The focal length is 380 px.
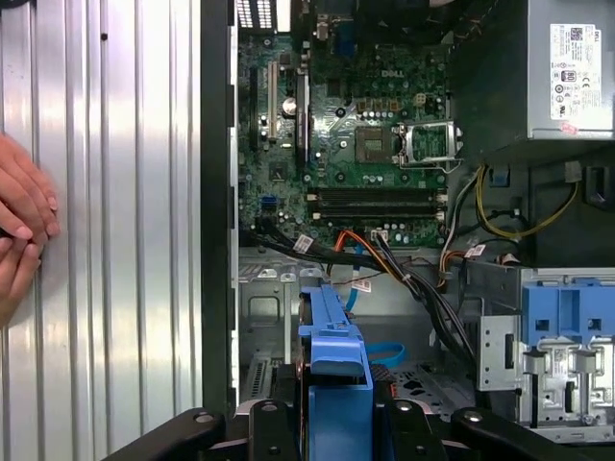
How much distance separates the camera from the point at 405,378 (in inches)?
17.38

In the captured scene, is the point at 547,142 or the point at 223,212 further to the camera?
the point at 547,142

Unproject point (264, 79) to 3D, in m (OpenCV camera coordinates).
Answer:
(-0.048, -0.181, 0.439)

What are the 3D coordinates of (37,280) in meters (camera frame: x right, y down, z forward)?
(-0.321, 0.054, 0.451)

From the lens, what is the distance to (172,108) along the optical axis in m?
0.454

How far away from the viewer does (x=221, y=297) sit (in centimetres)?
28.3

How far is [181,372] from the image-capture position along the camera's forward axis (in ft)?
1.498

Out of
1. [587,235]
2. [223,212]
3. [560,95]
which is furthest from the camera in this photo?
[587,235]

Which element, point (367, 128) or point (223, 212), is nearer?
point (223, 212)

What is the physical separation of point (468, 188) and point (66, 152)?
1.568 feet

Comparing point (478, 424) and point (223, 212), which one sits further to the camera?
point (223, 212)

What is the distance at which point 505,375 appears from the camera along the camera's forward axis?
1.009 ft

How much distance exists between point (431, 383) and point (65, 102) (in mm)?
538

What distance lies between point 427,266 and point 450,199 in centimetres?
8.6

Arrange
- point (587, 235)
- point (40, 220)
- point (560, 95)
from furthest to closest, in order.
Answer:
point (40, 220)
point (587, 235)
point (560, 95)

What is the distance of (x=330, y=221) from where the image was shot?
0.441 m

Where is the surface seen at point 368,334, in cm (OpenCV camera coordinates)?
(7.7, 12.2, 47.1)

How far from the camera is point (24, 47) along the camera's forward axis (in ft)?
1.467

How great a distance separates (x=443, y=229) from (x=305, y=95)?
22.1cm

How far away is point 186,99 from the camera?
1.492 feet

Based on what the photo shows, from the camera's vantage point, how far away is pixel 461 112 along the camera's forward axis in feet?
1.403

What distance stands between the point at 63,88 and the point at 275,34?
0.853ft

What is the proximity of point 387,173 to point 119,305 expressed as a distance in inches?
14.04
